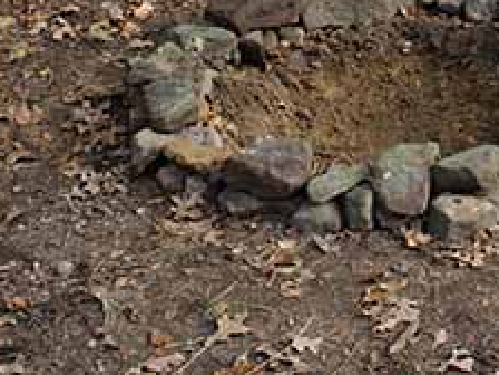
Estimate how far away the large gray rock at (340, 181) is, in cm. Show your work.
Endpoints: (308, 200), (364, 165)
Actual span ~ 24.2 cm
Span in pixels = sqrt((364 - 308)**2 + (200 - 165)**2) = 66 px
Focal length ~ 1330 px
Depth = focal length * actual span / span in pixels = 1330 * 24.2 / 66 = 487.7 cm
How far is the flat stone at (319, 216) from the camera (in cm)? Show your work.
Endpoints: (289, 221), (342, 218)
Actual span ~ 19.3 cm
Span in pixels = sqrt((342 - 289)**2 + (221 - 218)**2) = 53 px
Depth = focal length * actual span / span in pixels = 1330 * 19.3 / 53 = 484.3 cm
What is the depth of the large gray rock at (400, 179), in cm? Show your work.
Endpoints: (404, 143), (404, 216)
Actual span ~ 26.7 cm
Span in pixels = 216 - 143 = 73 px
Depth = focal length * actual span / span in pixels = 1330 * 26.7 / 73 = 486.5 cm
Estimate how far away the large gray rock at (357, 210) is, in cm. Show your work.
Endpoints: (361, 183), (361, 231)
Actual span ~ 17.2 cm
Span in pixels = 231 - 183 = 48 px
Depth = focal length * actual span / span in pixels = 1330 * 17.2 / 48 = 476.6 cm
